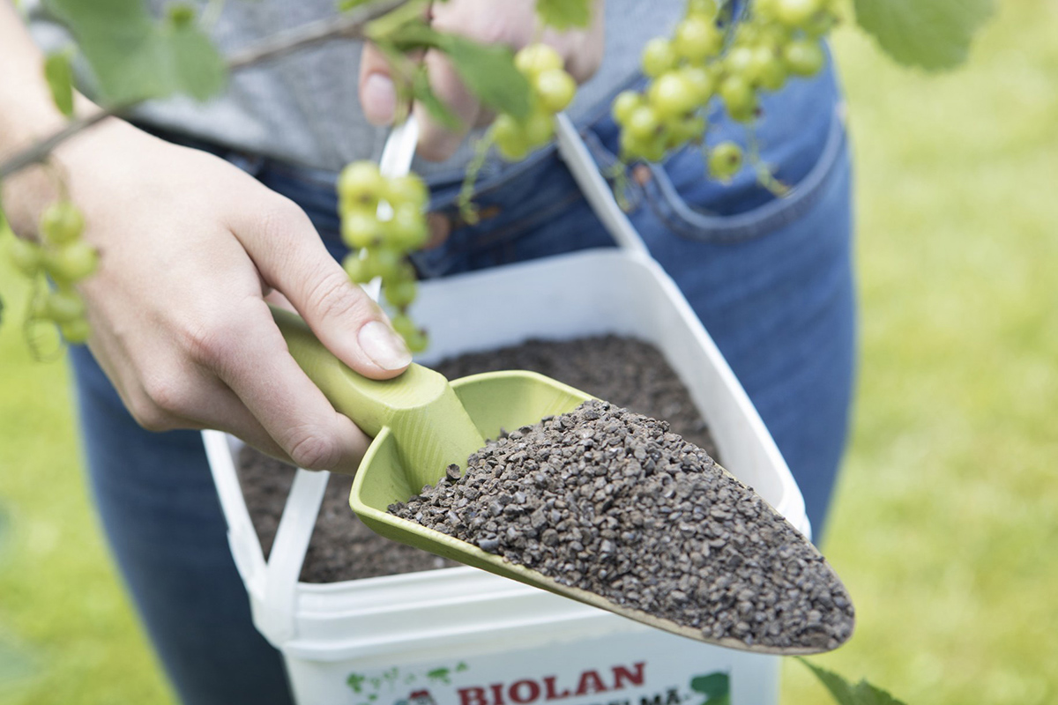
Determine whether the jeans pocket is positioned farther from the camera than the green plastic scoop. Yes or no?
Yes
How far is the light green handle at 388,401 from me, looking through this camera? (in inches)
20.8in, roughly.
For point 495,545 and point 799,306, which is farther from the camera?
Point 799,306 is farther.
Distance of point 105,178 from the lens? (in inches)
That's 21.9in.
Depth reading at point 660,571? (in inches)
About 19.5in.
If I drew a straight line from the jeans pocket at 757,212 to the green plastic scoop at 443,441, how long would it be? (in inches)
Roughly 9.8in in a straight line.
